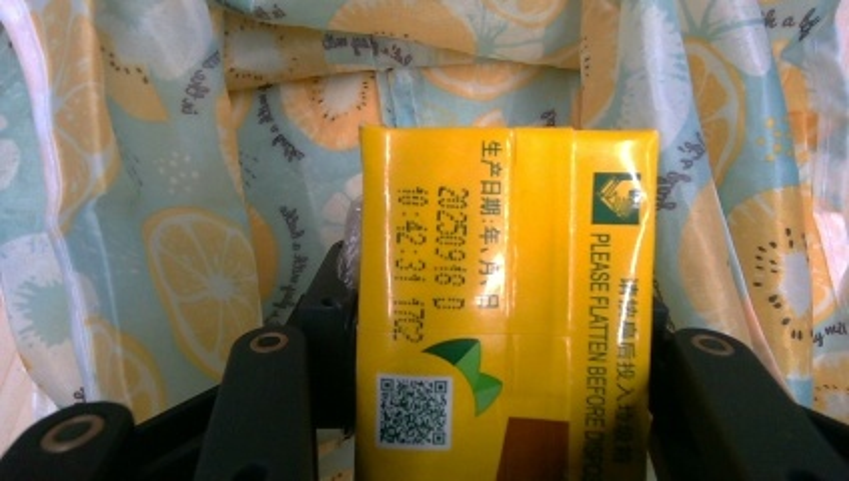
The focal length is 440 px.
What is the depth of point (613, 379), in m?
0.067
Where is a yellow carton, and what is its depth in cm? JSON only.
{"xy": [505, 327], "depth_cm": 6.7}
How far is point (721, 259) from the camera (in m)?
0.103
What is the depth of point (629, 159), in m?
0.066
